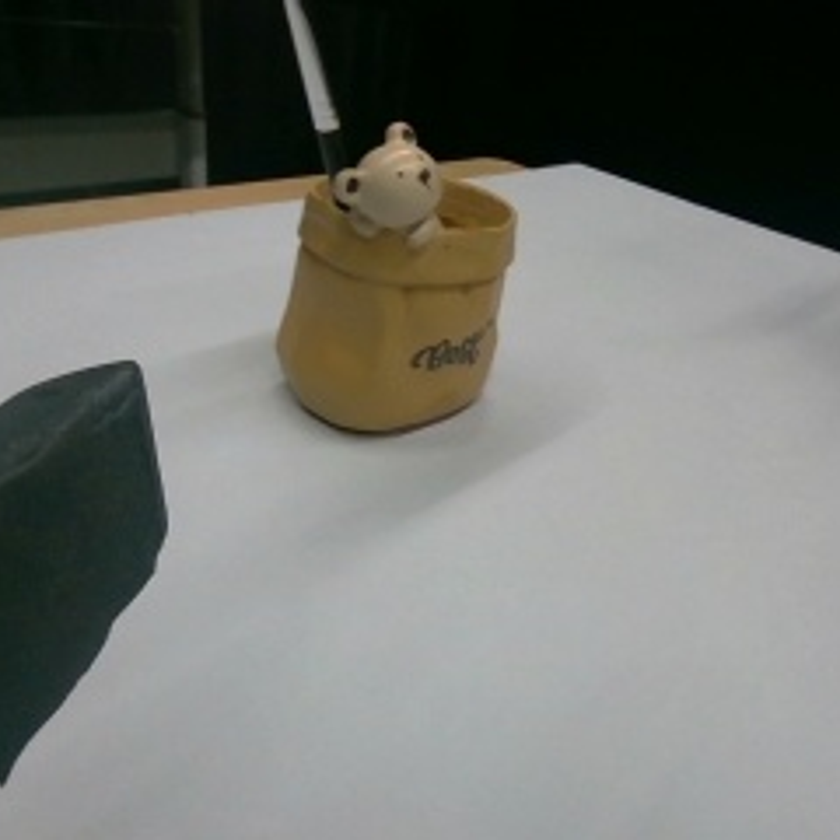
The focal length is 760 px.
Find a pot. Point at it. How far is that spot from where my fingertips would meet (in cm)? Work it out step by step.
Where the fingertips would meet: pixel (516, 387), depth ~ 10.8 cm
Pot: pixel (397, 316), depth ~ 25.6 cm
Forward = object depth - fingertip depth = 25.6 - 10.8 = 14.8 cm
Right of the fingertips ~ -3.4 cm
Down from the fingertips ~ -3.0 cm
Straight-line distance = sqrt(forward**2 + right**2 + down**2) = sqrt(14.8**2 + (-3.4)**2 + (-3.0)**2) = 15.5 cm
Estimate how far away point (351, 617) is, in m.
0.205
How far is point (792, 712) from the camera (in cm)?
20.0
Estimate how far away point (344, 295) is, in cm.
25.4
